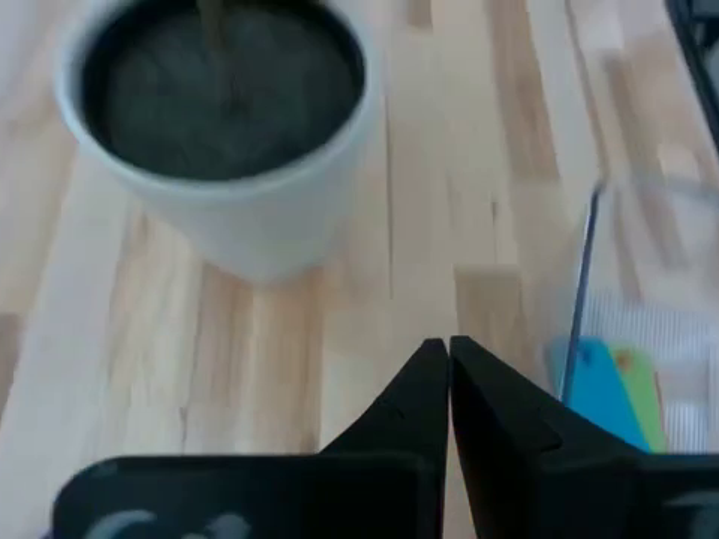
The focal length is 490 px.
distance from camera to the white pot seen at (219,136):
21.9 centimeters.
direct distance the white pot seen at (219,136)–point (427,379):
17.4 centimeters.
depth of point (96,192):
34.4 centimeters.
camera range to point (409,366):
8.8 centimeters.
direct distance point (183,29)–point (222,337):
17.0 centimeters.
Euclidean point (337,138)–point (5,51):
34.2 centimeters.
